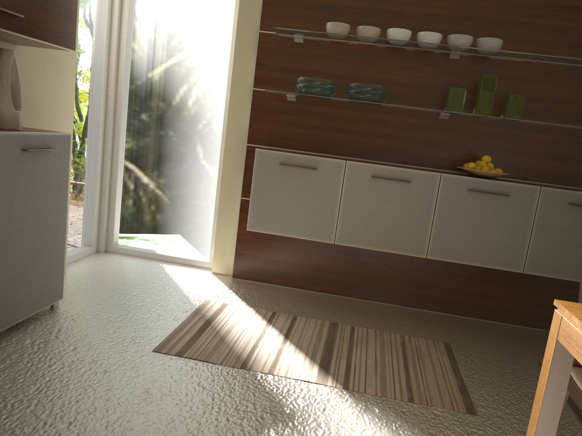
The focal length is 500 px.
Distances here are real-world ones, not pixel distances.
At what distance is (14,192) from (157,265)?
170cm

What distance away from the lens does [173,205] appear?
4.08 meters

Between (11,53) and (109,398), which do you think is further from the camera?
(11,53)

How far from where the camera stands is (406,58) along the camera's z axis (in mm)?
3493

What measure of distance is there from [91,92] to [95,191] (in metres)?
0.77

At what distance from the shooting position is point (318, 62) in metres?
3.58

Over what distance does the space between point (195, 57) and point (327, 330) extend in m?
2.28

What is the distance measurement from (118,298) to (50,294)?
469 millimetres

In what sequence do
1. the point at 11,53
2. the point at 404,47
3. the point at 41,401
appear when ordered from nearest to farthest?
1. the point at 41,401
2. the point at 11,53
3. the point at 404,47

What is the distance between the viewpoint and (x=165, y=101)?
3.96 metres

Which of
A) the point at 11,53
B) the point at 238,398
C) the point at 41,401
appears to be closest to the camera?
the point at 41,401

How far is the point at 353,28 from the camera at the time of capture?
11.5 ft

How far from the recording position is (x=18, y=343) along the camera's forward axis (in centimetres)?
247

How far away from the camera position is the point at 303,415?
2.15 m

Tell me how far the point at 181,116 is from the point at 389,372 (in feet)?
8.16

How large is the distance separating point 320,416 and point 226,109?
8.14ft

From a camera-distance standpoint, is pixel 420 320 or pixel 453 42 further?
pixel 420 320

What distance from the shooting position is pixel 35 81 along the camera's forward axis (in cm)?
295

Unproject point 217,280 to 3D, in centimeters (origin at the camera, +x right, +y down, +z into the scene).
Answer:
(-56, 47, 383)

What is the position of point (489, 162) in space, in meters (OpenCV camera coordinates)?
(1.30, -0.37, 3.31)

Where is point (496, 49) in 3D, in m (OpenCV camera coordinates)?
(1.32, -1.08, 3.23)

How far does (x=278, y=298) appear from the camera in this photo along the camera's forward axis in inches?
141

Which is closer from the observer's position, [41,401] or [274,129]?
[41,401]
